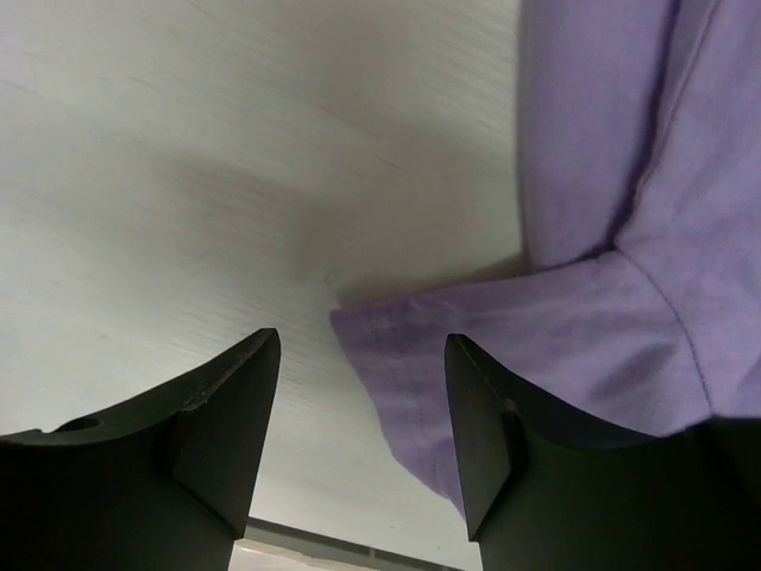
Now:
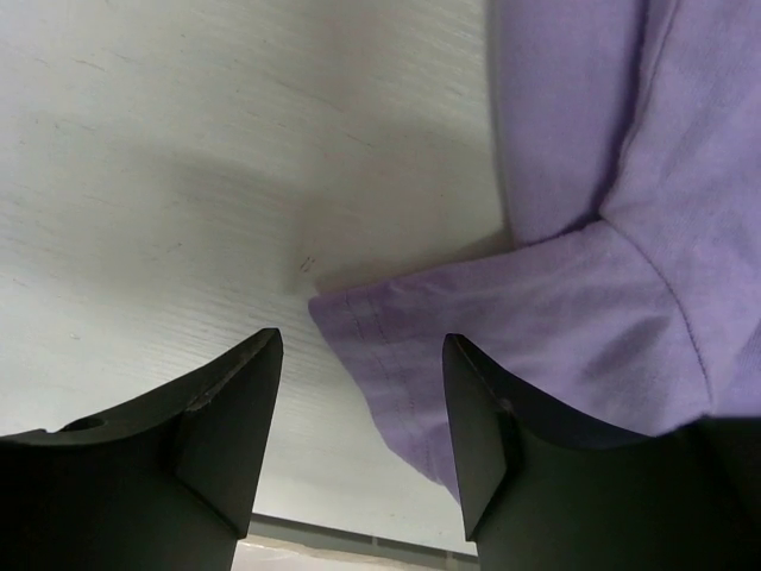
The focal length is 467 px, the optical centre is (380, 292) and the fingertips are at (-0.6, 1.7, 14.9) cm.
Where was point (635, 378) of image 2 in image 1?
[642, 401]
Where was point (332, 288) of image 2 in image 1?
[354, 302]
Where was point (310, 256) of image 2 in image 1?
[332, 268]
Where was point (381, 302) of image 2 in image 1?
[399, 317]
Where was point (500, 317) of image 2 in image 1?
[513, 336]
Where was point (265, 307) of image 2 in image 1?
[287, 316]
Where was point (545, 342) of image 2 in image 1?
[556, 362]
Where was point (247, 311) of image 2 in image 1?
[269, 319]
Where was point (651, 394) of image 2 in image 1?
[656, 417]
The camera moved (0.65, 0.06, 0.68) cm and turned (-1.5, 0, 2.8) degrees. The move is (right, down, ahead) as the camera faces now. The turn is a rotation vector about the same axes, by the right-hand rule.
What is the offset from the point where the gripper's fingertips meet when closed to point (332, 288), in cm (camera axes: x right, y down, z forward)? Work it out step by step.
In image 1: (354, 302)
Lens distortion: small
Without the rotation = (354, 302) rotated by (1.5, 0, -2.8) degrees = (354, 291)
Shift in x = 354 − 332 = 22 px
Pixels from centre = 354 − 380 = -26 px
Depth = (focal length × move right − pixels from centre × move ahead) ÷ shift = (467 × 0.65 − (-26) × 0.68) ÷ 22 = (303.55 − (-17.68)) ÷ 22 = 321.23 ÷ 22 = 14.6 cm
Right of the camera = (x − centre x) × depth ÷ focal length = (332 − 380) × 14.6 ÷ 467 = -1.5 cm
Down from the camera = (y − centre y) × depth ÷ focal length = (288 − 292) × 14.6 ÷ 467 = -0.1 cm
Offset = (right, down, depth) − fingertips = (-1.5, -0.1, 14.6) − (-0.6, 1.7, 14.9) = (-0.9, -1.8, -0.3) cm
Between the fingers? maybe
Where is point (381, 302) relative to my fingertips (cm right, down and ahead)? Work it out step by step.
In image 1: (399, 317)
Lens distortion: small
Without the rotation = (399, 317) rotated by (1.5, 0, -2.8) degrees = (400, 304)
Shift in x = 400 − 381 = 19 px
Pixels from centre = 400 − 380 = 20 px
Depth = (focal length × move right − pixels from centre × move ahead) ÷ shift = (467 × 0.65 − 20 × 0.68) ÷ 19 = (303.55 − 13.6) ÷ 19 = 289.95 ÷ 19 = 15.3 cm
Right of the camera = (x − centre x) × depth ÷ focal length = (381 − 380) × 15.3 ÷ 467 = 0.0 cm
Down from the camera = (y − centre y) × depth ÷ focal length = (302 − 292) × 15.3 ÷ 467 = 0.3 cm
Offset = (right, down, depth) − fingertips = (0.0, 0.3, 15.3) − (-0.6, 1.7, 14.9) = (0.6, -1.4, 0.4) cm
Between the fingers? maybe
